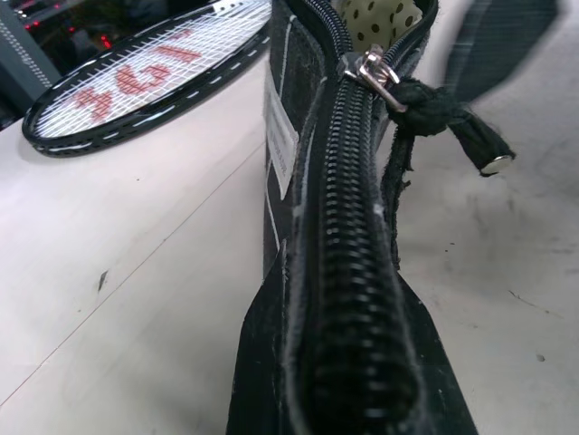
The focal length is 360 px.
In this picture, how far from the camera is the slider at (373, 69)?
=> around 7 centimetres
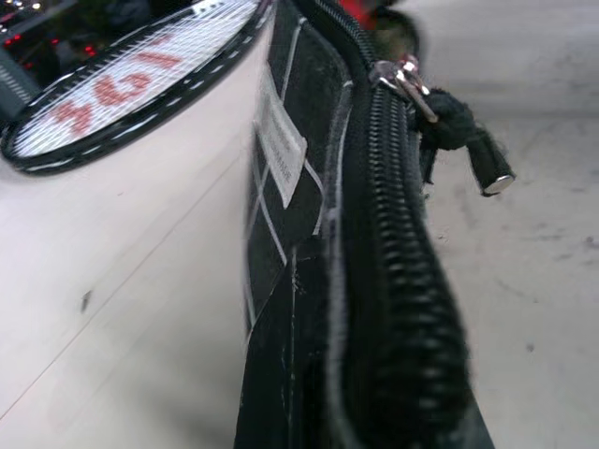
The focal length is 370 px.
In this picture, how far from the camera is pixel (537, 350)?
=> around 12 centimetres
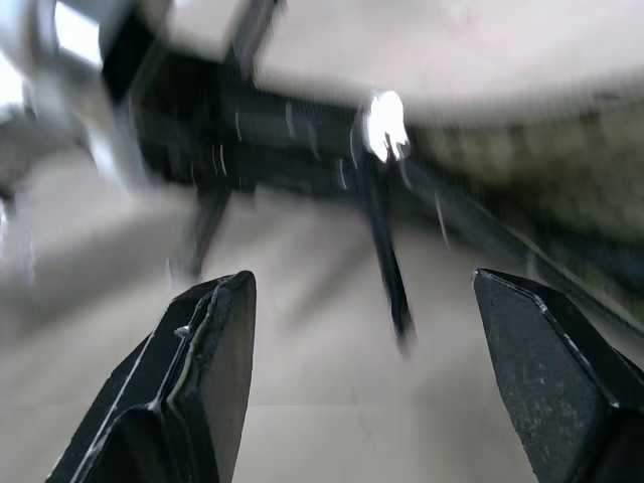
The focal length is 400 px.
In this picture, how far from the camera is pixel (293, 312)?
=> around 20 centimetres
